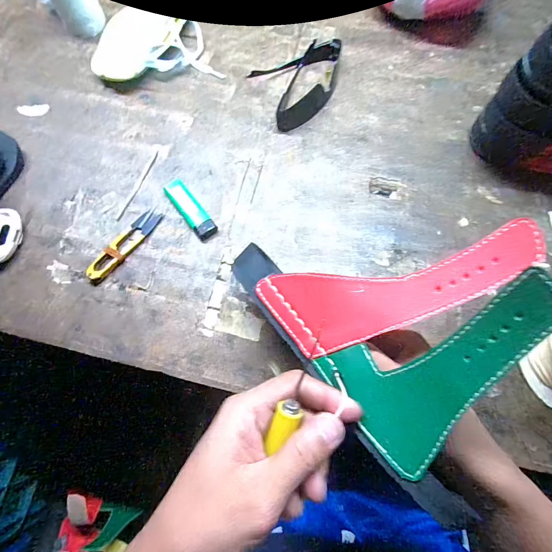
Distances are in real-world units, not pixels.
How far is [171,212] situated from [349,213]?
20.3 centimetres

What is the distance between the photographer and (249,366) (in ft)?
1.022

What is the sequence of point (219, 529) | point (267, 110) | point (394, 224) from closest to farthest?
point (219, 529) < point (394, 224) < point (267, 110)

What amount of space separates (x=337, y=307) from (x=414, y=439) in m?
0.092

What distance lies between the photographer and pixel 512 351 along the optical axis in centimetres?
16.3

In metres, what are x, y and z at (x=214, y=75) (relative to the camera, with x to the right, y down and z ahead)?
(-0.081, -0.267, 0.428)

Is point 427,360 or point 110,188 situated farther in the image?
point 110,188

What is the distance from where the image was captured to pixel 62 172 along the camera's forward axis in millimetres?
382

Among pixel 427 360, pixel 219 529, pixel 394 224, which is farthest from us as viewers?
pixel 394 224

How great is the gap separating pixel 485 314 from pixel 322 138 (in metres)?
0.302

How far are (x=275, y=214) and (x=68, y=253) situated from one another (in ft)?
0.760

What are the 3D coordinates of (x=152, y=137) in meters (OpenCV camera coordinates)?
(-0.154, -0.172, 0.399)

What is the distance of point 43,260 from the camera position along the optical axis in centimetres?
34.8

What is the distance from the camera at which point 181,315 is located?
0.330 meters

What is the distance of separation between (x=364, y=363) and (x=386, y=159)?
0.903 ft

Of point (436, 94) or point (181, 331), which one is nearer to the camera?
point (181, 331)

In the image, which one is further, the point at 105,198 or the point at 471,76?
the point at 471,76

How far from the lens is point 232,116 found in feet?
1.338

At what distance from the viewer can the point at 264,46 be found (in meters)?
0.444

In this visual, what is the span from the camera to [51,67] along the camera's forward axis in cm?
42.9

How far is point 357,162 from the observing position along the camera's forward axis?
1.269ft

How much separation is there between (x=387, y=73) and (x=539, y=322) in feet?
1.321

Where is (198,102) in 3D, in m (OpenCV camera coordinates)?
(-0.101, -0.224, 0.415)
